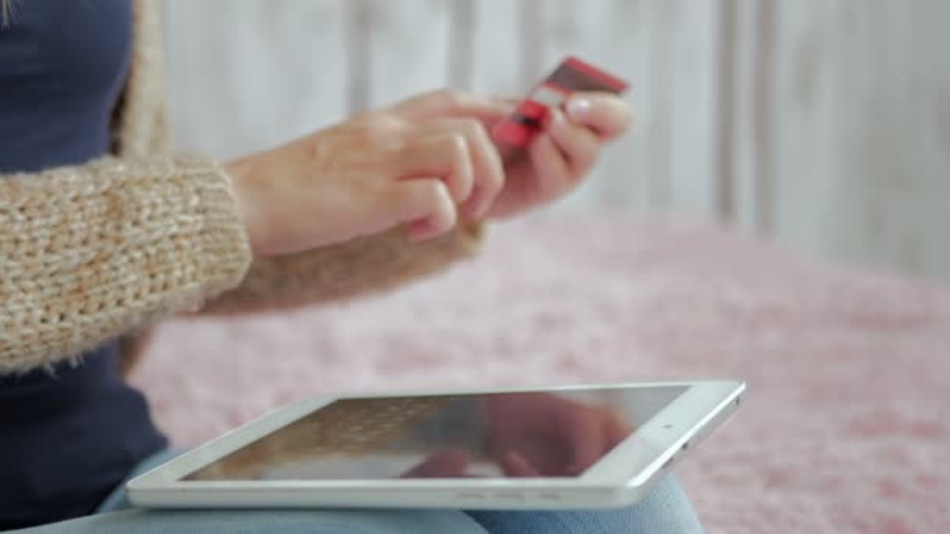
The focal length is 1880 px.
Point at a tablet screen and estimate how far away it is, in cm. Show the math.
Position in the image: (447, 437)
Endpoints: (189, 475), (682, 391)
Apparent size = sqrt((682 - 189)^2 + (475 - 391)^2) = 500 px
Physical size: about 18.8 cm
Depth = focal length * physical size / apparent size = 1880 * 18.8 / 500 = 70.7 cm
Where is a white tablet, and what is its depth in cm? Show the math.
Position in the image: (450, 452)
Endpoints: (132, 484), (736, 405)
Apparent size = sqrt((736 - 132)^2 + (484 - 405)^2) = 609 px
Physical size: about 22.4 cm
Depth = focal length * physical size / apparent size = 1880 * 22.4 / 609 = 69.1 cm
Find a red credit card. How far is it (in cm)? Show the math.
Position in the image: (553, 99)
Endpoints: (492, 136), (602, 69)
Apparent size = sqrt((602 - 492)^2 + (136 - 69)^2) = 129 px
Physical size: about 6.0 cm
Depth = focal length * physical size / apparent size = 1880 * 6.0 / 129 = 87.4 cm
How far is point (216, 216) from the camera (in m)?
0.794
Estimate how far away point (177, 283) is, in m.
0.781
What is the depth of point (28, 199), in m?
0.756
